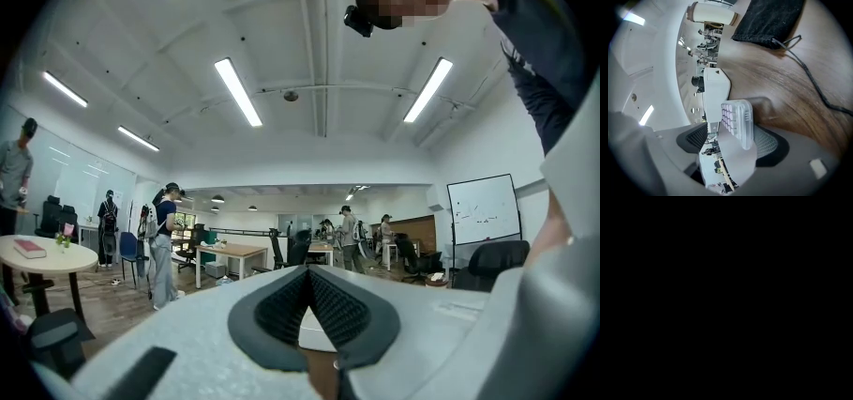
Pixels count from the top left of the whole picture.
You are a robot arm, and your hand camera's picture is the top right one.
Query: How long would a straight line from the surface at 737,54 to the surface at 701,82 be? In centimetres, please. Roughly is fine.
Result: 137 cm
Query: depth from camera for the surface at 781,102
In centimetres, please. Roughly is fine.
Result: 6 cm
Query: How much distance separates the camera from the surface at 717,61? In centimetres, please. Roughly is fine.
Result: 39 cm
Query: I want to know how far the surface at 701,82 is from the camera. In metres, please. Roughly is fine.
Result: 1.28 m
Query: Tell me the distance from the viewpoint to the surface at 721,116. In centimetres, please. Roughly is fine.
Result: 29 cm
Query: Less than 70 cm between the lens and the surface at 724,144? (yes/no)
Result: yes
